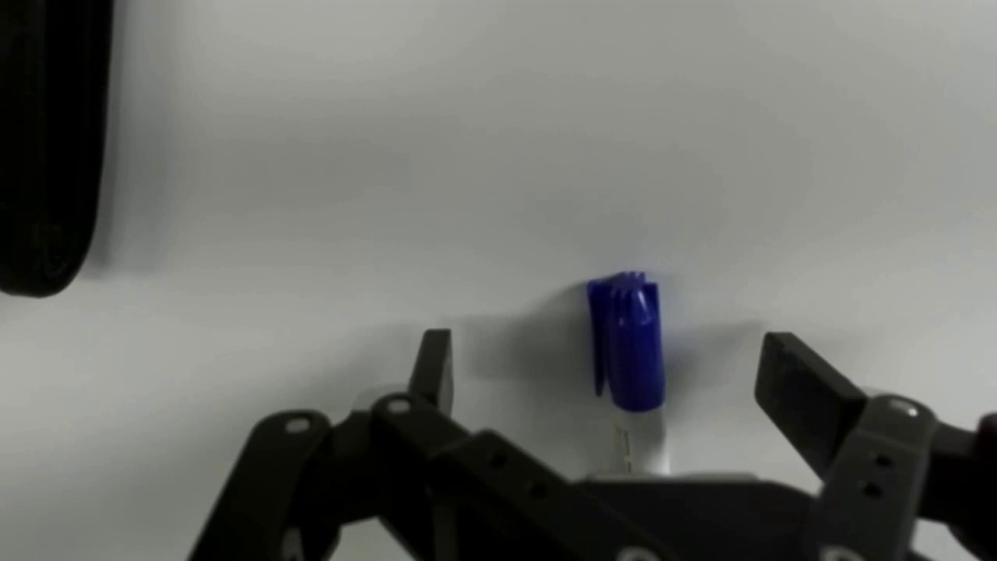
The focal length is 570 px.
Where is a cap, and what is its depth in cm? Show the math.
Location: (625, 314)
Endpoints: (593, 345), (661, 339)
Apparent size = √((661 - 593)² + (345 - 339)²) = 68 px
True size ≈ 2.0 cm
Depth = focal length × true size / apparent size = 570 × 2.0 / 68 = 16.8 cm
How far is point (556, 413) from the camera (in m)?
0.181
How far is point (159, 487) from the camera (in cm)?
19.0
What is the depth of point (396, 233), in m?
0.157
